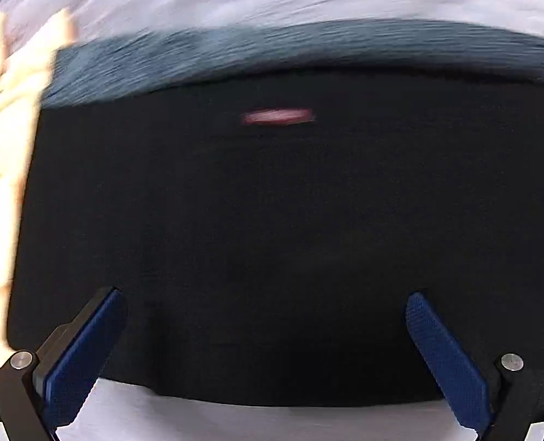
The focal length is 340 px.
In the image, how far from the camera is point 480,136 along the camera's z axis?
0.137 meters

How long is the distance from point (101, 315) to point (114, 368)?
0.203 ft

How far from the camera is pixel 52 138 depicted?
156 mm

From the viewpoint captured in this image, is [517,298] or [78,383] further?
[517,298]

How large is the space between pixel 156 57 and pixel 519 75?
0.663 feet

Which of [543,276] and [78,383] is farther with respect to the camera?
[543,276]

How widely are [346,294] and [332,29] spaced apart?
0.127 metres

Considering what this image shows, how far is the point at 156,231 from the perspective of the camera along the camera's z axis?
0.471 feet

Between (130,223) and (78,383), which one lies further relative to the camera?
(130,223)

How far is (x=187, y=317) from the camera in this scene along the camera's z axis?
136 mm

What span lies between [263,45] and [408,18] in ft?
0.266

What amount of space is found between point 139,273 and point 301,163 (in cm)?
8.6

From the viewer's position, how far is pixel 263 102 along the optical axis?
0.149 metres

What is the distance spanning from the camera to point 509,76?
138 millimetres

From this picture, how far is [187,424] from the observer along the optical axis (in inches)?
4.91

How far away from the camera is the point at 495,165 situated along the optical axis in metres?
0.134

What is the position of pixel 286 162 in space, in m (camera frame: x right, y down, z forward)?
(0.006, -0.025, 0.143)

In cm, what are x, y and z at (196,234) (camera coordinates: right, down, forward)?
(-3.2, 0.6, 14.2)

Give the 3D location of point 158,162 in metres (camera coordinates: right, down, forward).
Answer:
(-0.053, -0.026, 0.149)

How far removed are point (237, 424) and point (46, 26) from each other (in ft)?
0.891

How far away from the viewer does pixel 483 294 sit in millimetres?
126
